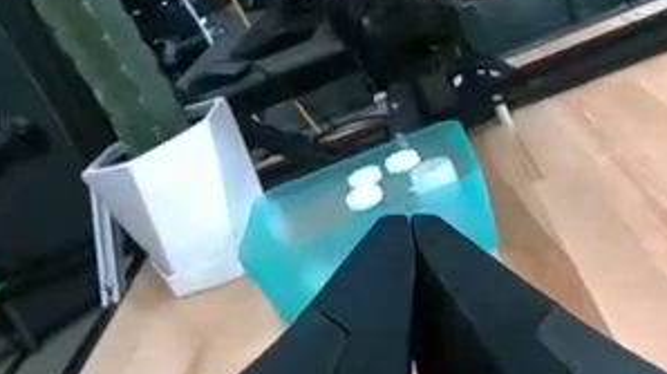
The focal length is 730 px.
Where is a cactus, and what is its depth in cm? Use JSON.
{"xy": [88, 19], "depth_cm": 61.4}
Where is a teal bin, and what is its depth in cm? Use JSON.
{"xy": [305, 204], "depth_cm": 60.3}
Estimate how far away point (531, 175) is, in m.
0.593
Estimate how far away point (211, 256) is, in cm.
63.8
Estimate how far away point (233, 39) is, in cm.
143.0
